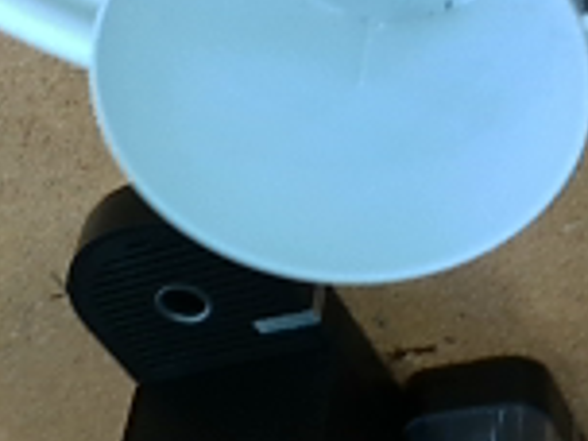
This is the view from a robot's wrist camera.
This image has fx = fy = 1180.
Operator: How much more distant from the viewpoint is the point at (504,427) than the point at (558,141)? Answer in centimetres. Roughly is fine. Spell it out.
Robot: Forty-two centimetres.
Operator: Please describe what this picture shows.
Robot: A smooth, pale blue-white rounded object is seen close up above black parts, one of them with a ridged face and a ringed hole, against a speckled brown surface.
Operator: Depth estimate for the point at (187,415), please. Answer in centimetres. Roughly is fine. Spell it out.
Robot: Sixty centimetres.
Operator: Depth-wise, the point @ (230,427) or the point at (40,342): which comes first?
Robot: The point @ (230,427).
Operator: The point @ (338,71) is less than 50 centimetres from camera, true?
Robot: Yes.
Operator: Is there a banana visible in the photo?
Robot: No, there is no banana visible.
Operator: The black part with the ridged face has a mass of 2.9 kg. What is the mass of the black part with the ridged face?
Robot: 2.9 kg
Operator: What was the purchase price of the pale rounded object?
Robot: The photo cannot show that.
